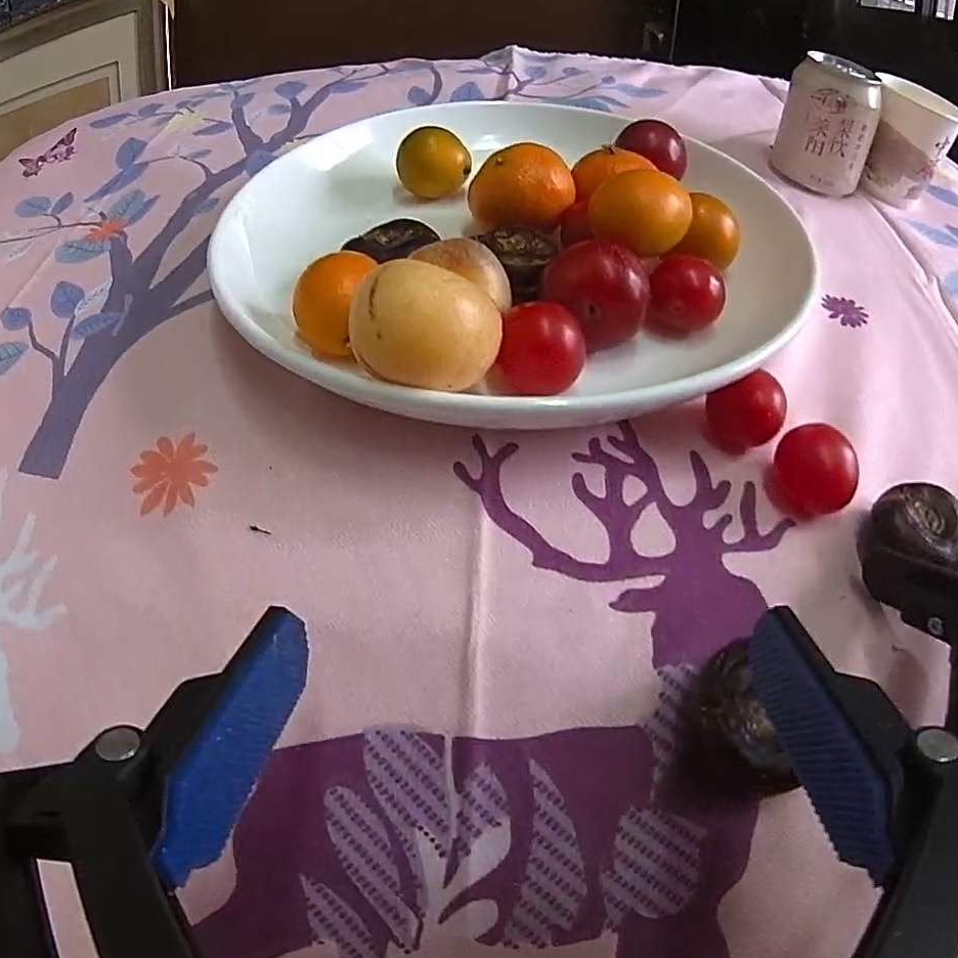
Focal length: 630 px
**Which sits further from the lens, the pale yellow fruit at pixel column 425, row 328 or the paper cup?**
the paper cup

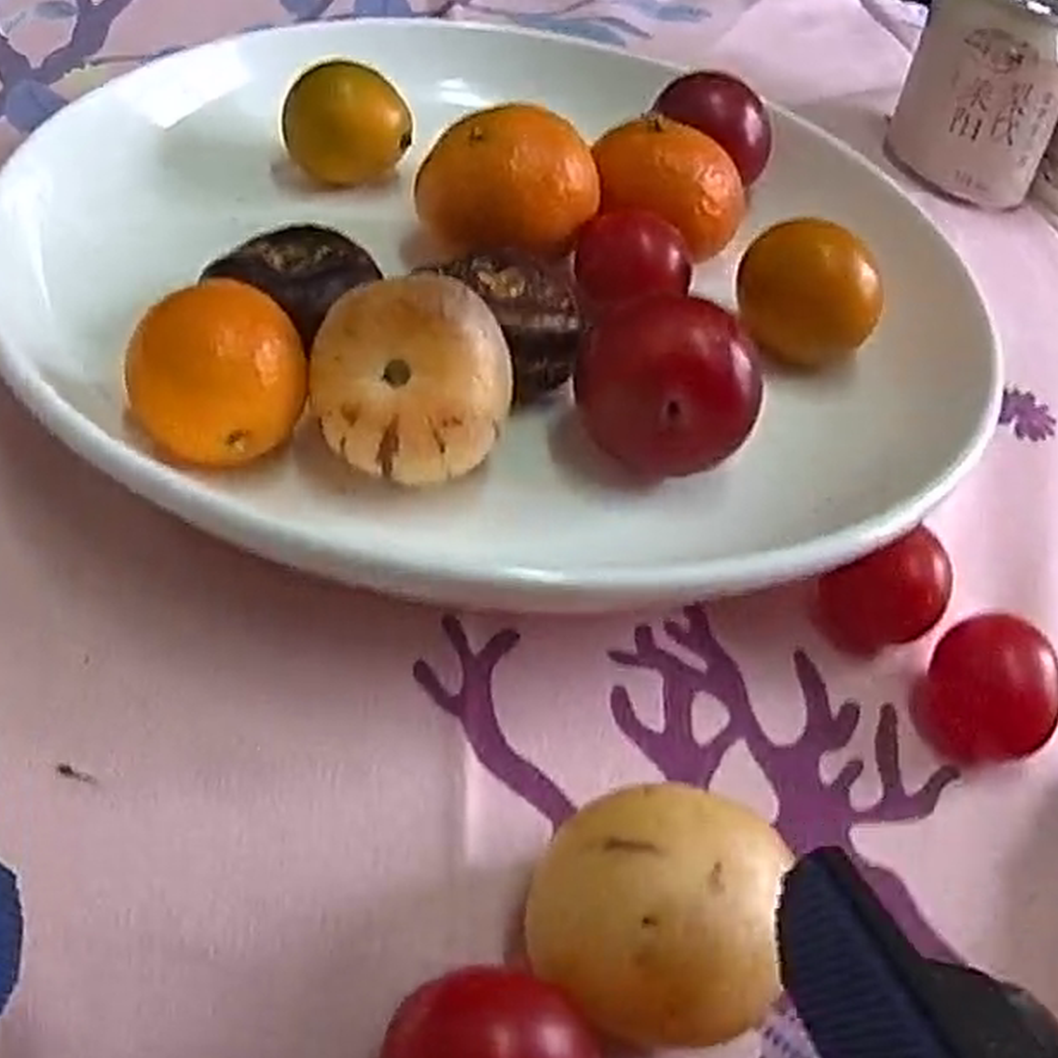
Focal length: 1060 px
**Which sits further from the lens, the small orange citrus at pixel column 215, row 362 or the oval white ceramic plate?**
the oval white ceramic plate

